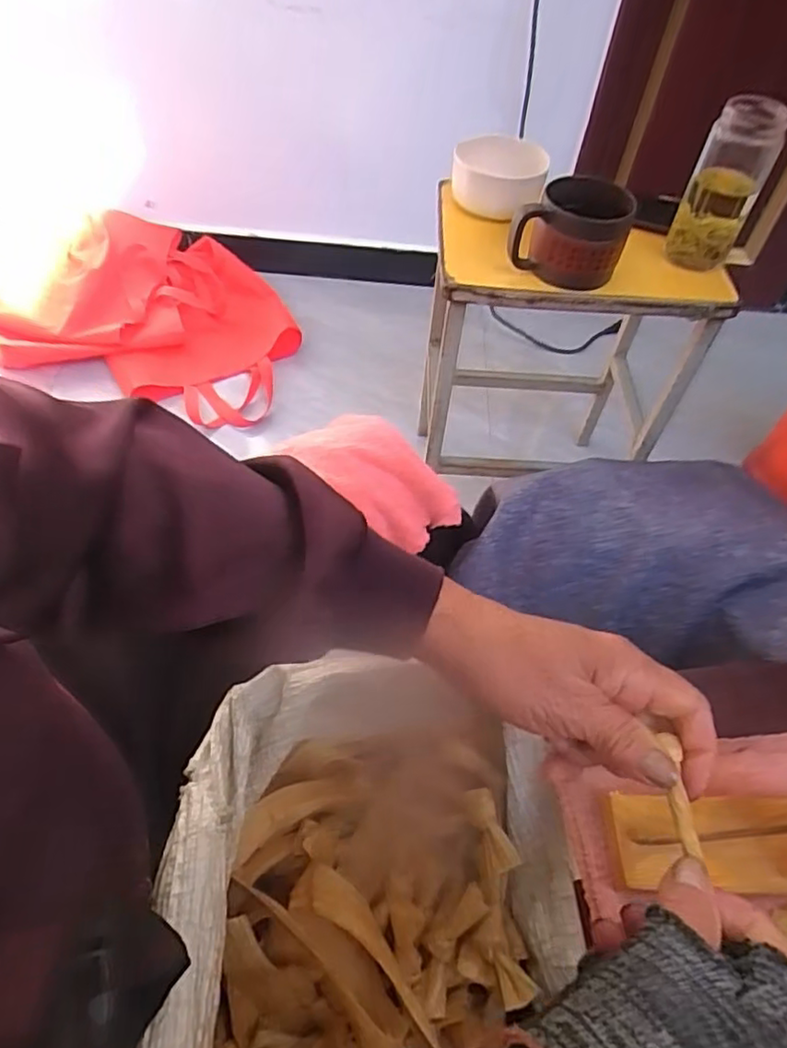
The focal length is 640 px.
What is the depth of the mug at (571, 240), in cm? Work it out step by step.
Edge pixels: (591, 176), (548, 284)
Real size ≈ 12.5 cm
Size in the image = √((591 − 548)² + (284 − 176)²) = 116 px
Distance = focal length × real size ÷ size in the image = 640 × 12.5 ÷ 116 = 69.0 cm
